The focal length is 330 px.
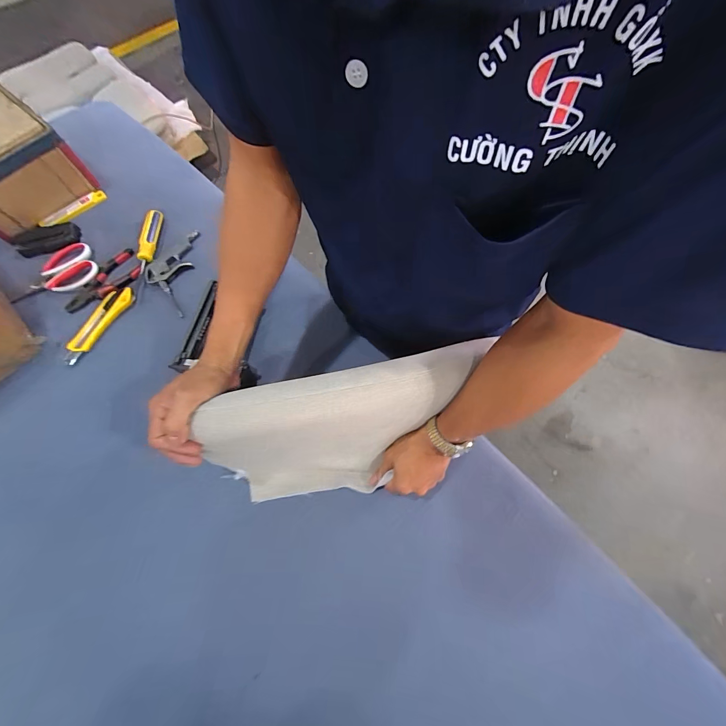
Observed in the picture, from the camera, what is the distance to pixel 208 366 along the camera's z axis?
37.9cm

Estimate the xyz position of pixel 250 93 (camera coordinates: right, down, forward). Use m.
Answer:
(-0.087, -0.207, 0.252)

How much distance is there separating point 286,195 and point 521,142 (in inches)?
11.09

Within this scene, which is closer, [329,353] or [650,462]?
[329,353]

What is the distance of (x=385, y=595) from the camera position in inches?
17.92

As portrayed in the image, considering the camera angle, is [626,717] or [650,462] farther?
[650,462]

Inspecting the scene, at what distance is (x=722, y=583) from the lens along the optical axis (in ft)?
3.517

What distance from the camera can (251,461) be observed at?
1.395ft

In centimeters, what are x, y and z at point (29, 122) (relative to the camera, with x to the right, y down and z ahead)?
(-59.7, -43.2, 58.6)

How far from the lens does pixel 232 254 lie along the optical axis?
36.9 centimetres

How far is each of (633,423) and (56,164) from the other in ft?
6.091

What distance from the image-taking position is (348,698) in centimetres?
40.2

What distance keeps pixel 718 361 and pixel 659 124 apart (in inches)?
68.78

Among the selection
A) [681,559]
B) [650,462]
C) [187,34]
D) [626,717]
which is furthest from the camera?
[650,462]

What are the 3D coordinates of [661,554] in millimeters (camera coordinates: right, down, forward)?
(1004, 643, 1101)

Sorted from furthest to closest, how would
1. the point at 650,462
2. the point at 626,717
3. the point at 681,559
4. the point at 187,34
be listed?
1. the point at 650,462
2. the point at 681,559
3. the point at 626,717
4. the point at 187,34

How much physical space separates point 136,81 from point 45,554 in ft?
7.159

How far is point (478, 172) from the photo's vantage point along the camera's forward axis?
0.174 metres

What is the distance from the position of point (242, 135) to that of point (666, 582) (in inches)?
64.02

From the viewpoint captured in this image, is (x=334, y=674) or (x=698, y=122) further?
(x=334, y=674)

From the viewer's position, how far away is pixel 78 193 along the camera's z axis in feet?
2.183

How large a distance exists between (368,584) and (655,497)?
4.212 feet

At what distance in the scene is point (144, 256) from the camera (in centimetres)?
62.5
